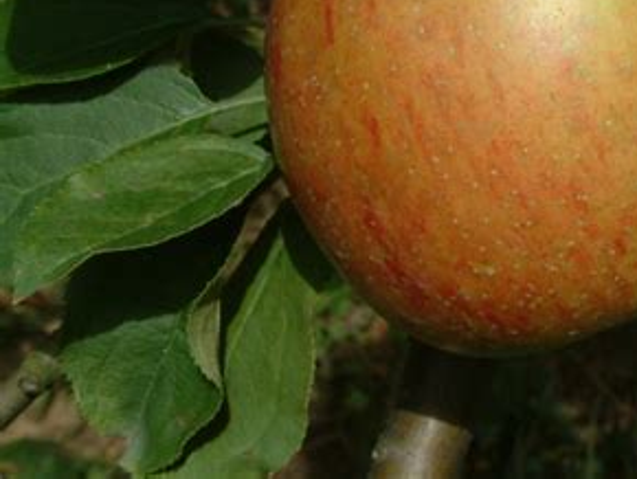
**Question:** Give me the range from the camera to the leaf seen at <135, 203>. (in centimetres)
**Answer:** 31 centimetres.

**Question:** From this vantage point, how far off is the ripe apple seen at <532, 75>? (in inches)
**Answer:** 11 inches.

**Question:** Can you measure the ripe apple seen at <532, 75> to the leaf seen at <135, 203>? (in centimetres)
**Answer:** 7 centimetres.

